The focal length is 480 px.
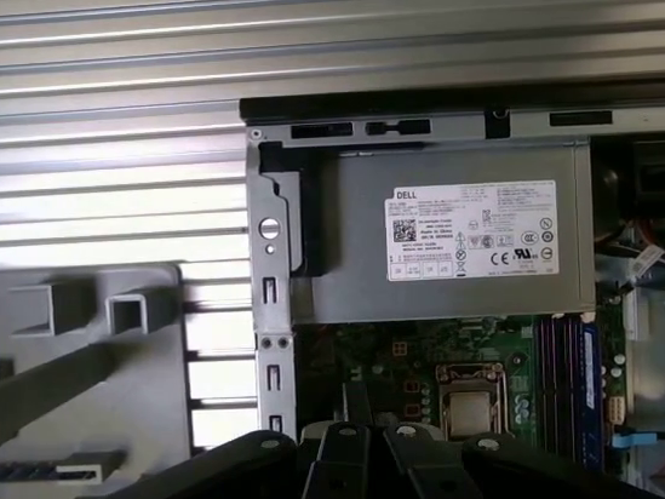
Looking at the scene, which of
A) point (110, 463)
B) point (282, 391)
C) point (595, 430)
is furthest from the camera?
point (110, 463)

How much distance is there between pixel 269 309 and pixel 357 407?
3.06 inches

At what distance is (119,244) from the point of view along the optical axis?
0.381 metres

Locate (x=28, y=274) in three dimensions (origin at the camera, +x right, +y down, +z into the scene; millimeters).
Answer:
(-245, 20, 380)

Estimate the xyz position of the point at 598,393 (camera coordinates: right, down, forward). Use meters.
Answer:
(0.186, 0.100, 0.332)

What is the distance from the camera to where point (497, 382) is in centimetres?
35.9

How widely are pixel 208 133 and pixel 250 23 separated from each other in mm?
91

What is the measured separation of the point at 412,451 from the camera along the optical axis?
0.350 feet

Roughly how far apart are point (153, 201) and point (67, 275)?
0.091m

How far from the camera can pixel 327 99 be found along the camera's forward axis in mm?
210

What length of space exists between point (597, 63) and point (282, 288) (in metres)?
0.313

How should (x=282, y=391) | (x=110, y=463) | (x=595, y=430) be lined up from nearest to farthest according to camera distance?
(x=282, y=391)
(x=595, y=430)
(x=110, y=463)

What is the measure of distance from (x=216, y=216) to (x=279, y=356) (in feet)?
0.647

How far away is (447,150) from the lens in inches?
8.60

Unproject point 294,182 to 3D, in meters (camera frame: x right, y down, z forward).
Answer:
(-0.016, -0.029, 0.208)

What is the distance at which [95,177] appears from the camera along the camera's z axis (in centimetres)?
38.0

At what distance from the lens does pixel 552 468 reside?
0.321ft

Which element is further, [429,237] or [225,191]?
[225,191]

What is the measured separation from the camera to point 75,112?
0.380 meters

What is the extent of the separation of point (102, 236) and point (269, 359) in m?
0.242

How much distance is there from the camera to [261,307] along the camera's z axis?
20.7 cm

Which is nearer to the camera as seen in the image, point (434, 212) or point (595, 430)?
point (434, 212)
